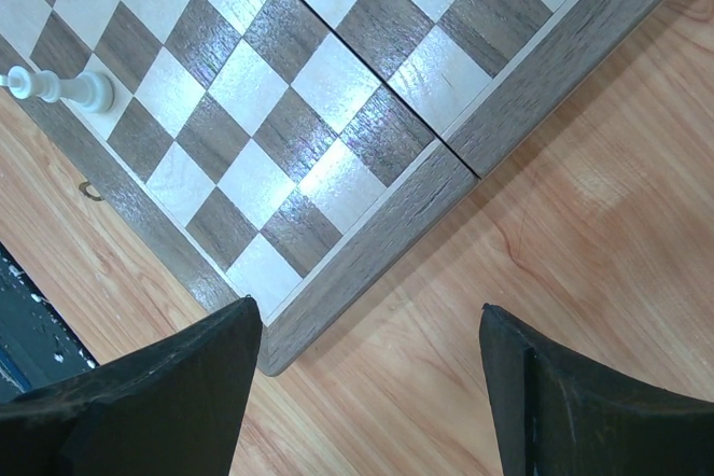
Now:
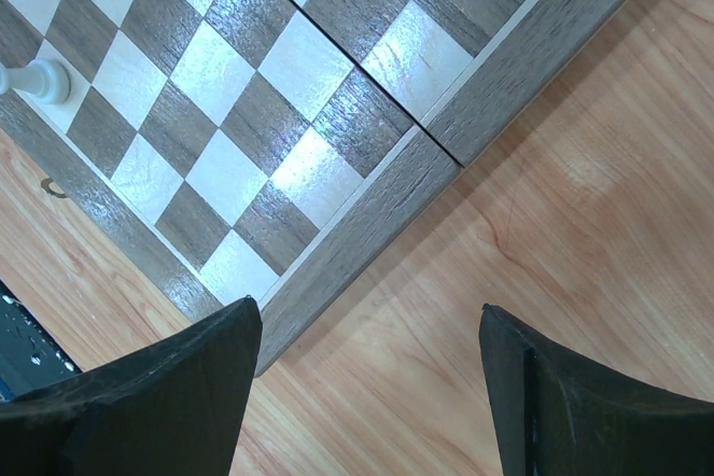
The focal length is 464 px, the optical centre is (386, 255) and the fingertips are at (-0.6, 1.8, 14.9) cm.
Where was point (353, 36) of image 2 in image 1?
[381, 56]
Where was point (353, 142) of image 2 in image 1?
[378, 153]
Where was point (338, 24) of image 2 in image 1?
[368, 45]
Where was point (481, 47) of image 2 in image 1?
[500, 69]
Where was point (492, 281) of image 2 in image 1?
[504, 288]
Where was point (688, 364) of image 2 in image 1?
[691, 371]
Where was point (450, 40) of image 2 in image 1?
[471, 62]
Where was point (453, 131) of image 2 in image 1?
[472, 145]
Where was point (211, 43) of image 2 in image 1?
[248, 59]
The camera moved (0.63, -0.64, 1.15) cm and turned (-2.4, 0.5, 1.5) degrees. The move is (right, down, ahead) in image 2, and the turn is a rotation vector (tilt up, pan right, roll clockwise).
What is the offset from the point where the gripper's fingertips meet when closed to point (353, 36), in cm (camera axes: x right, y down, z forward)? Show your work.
Same point in image 1: (381, 56)
Lens distortion: small
Corrected for the turn = (381, 56) rotated by (2.4, -0.5, -1.5) degrees = (371, 33)
Disparity in x = 371 − 353 = 18 px
Pixels from centre = 371 − 386 = -15 px
Depth = (focal length × move right − pixels from centre × move ahead) / disparity = (464 × 0.63 − (-15) × 1.15) / 18 = (292.32 − (-17.25)) / 18 = 309.57 / 18 = 17.2 cm
Right of the camera = (x − centre x) × depth / focal length = (353 − 386) × 17.2 / 464 = -1.2 cm
Down from the camera = (y − centre y) × depth / focal length = (36 − 255) × 17.2 / 464 = -8.1 cm
Offset = (right, down, depth) − fingertips = (-1.2, -8.1, 17.2) − (-0.6, 1.8, 14.9) = (-0.6, -9.9, 2.3) cm
Would the fingertips close on that exact spot? no
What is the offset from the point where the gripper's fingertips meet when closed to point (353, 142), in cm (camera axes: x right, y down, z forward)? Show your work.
Same point in image 1: (378, 153)
Lens distortion: small
Corrected for the turn = (378, 153) rotated by (2.4, -0.5, -1.5) degrees = (371, 133)
Disparity in x = 371 − 353 = 18 px
Pixels from centre = 371 − 386 = -15 px
Depth = (focal length × move right − pixels from centre × move ahead) / disparity = (464 × 0.63 − (-15) × 1.15) / 18 = (292.32 − (-17.25)) / 18 = 309.57 / 18 = 17.2 cm
Right of the camera = (x − centre x) × depth / focal length = (353 − 386) × 17.2 / 464 = -1.2 cm
Down from the camera = (y − centre y) × depth / focal length = (142 − 255) × 17.2 / 464 = -4.2 cm
Offset = (right, down, depth) − fingertips = (-1.2, -4.2, 17.2) − (-0.6, 1.8, 14.9) = (-0.6, -6.0, 2.3) cm
Would the fingertips close on that exact spot? no
